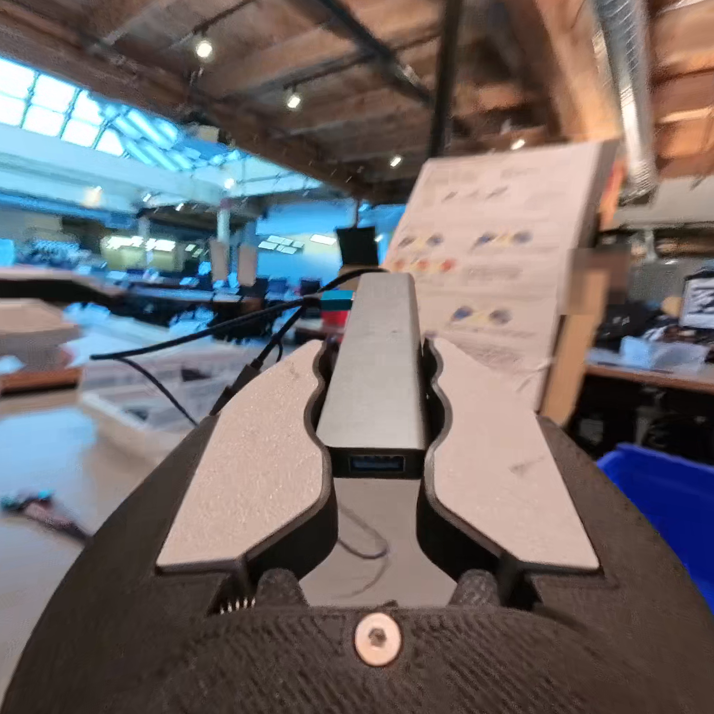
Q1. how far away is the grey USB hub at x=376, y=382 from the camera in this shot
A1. Roughly 11.0 centimetres.

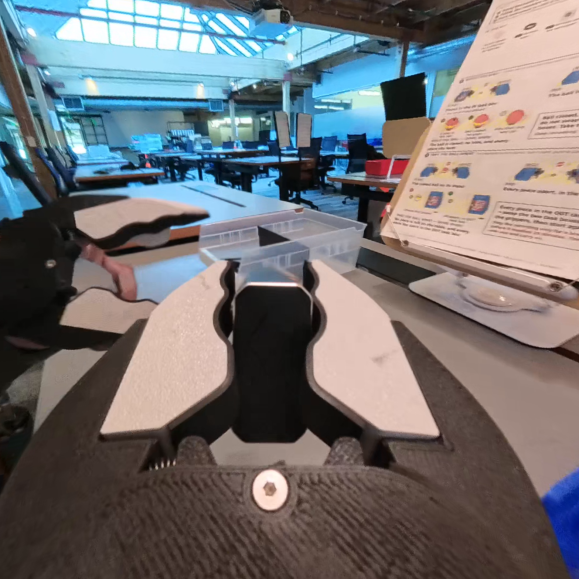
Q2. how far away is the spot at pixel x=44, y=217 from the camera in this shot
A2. Roughly 19.3 centimetres.

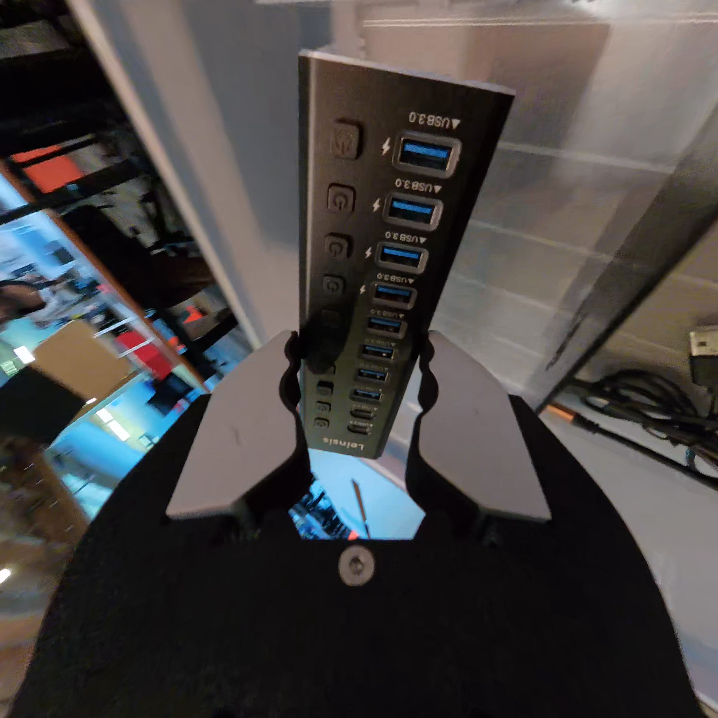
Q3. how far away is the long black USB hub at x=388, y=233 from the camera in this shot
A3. Roughly 9.2 centimetres.

